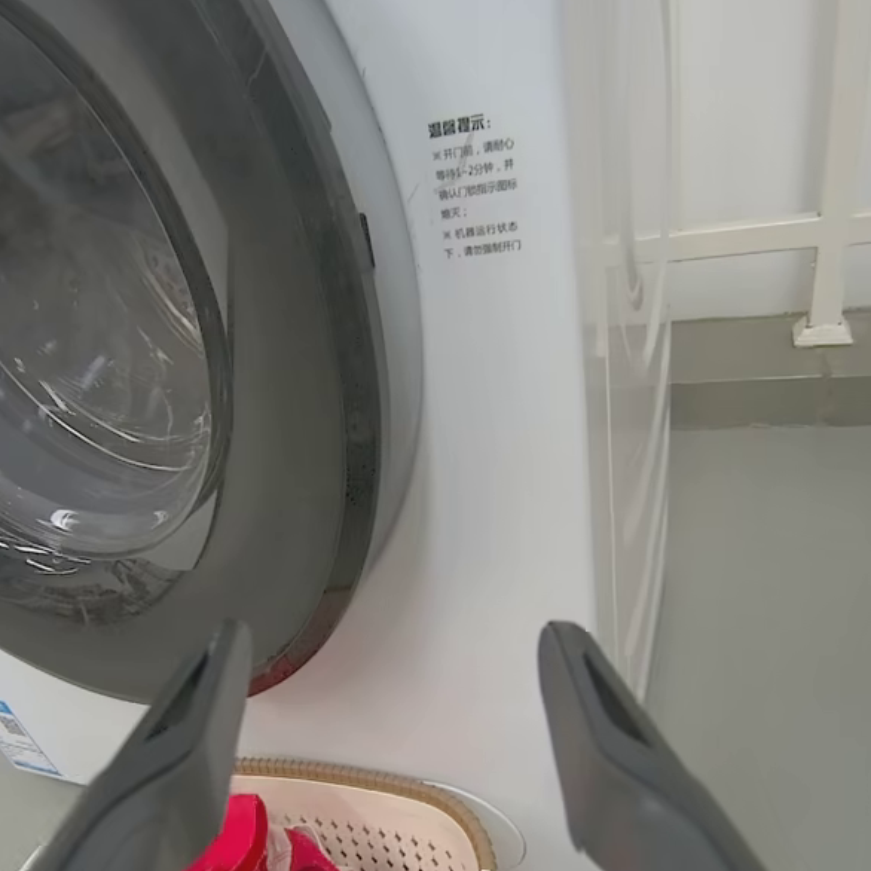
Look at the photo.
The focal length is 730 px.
Question: As seen in the photo, which lies farther from the camera: the basket near [402, 834] or the printed label near [473, 150]? Reply in plain English.
Answer: Of the basket near [402, 834] and the printed label near [473, 150], the more remote from the camera is the basket.

Question: Could you tell me the width of the printed label near [473, 150], in cm? Reply in plain English.
Answer: Edge to edge, the printed label near [473, 150] spans 3.0 centimeters.

Question: The white railing — depth, in cm? Reply in plain English.
Answer: From the look of it, the white railing is 95.8 centimeters from the camera.

